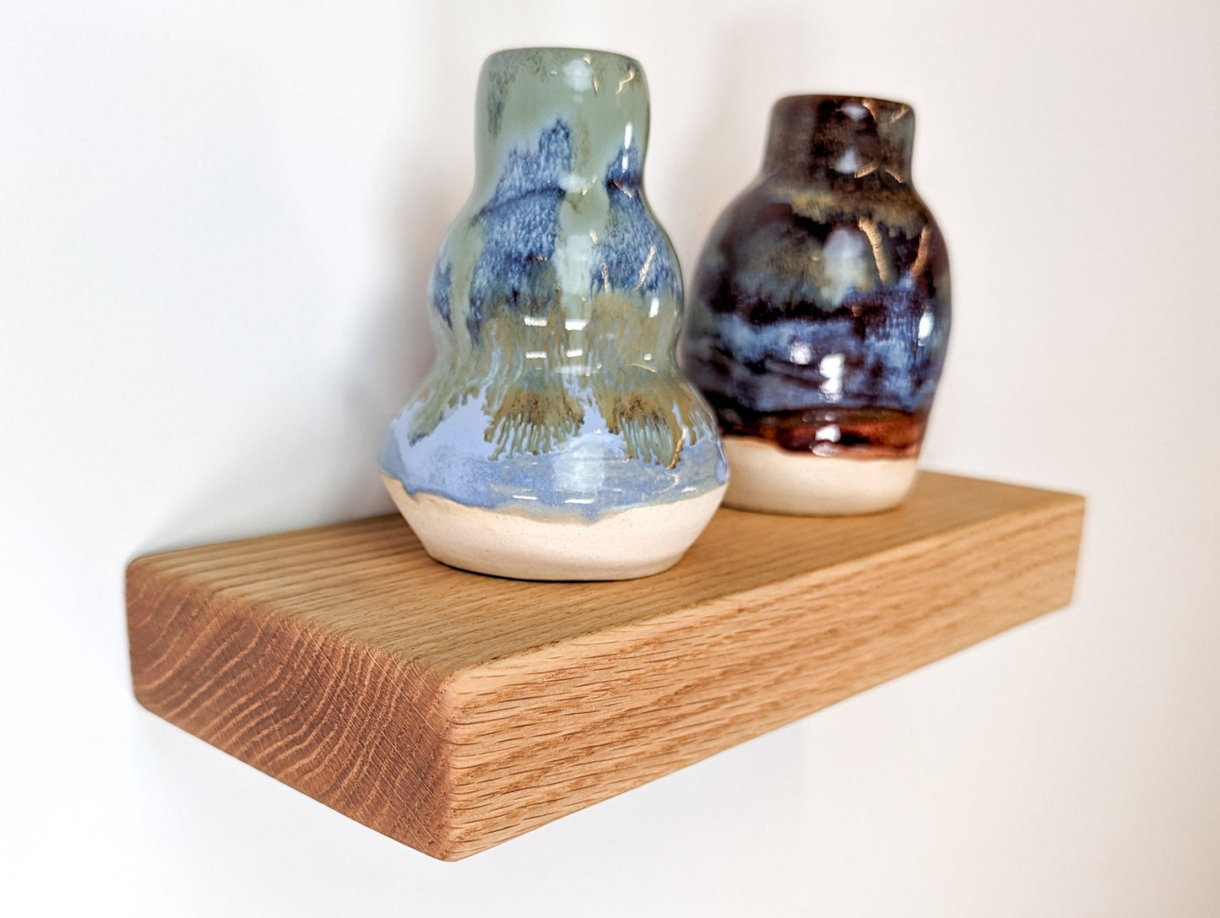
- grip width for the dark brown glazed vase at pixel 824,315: 3.3 inches.
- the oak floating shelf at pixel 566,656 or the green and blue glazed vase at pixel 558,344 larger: The oak floating shelf.
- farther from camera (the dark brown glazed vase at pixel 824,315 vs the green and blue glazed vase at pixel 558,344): The dark brown glazed vase.
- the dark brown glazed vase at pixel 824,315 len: 5.2 inches.
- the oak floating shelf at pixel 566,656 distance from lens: 16.8 inches.
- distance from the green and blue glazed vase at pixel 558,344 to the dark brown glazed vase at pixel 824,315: 4.6 inches.
